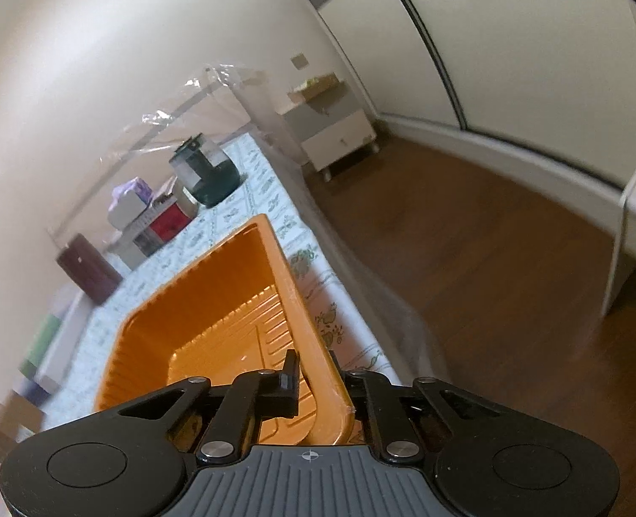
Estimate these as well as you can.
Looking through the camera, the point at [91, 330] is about 61.3 cm away.
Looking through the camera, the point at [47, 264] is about 168.0 cm away.
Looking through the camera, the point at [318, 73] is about 174.8 cm away.
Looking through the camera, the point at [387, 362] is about 20.4 cm away.
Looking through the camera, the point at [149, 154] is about 164.7 cm away.
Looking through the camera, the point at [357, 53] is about 151.5 cm away.
